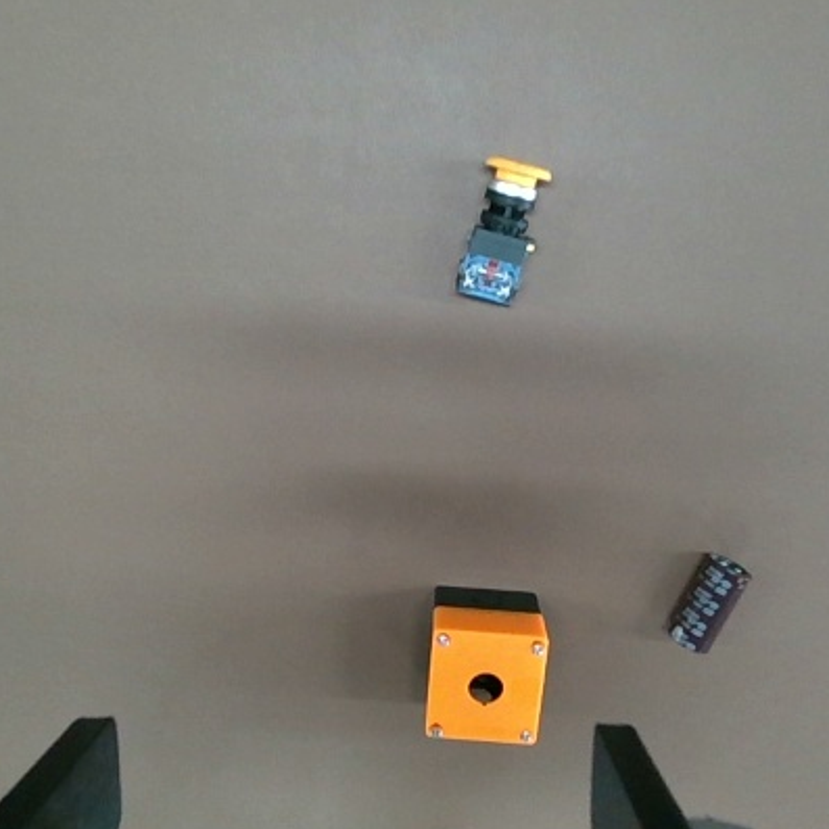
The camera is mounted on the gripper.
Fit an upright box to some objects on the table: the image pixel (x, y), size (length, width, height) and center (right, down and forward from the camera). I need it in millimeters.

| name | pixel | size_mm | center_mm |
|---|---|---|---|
| orange box with hole | [489, 648] | [82, 72, 63] | [46, 162, 533] |
| black cylindrical capacitor | [717, 583] | [64, 26, 29] | [194, 123, 535] |

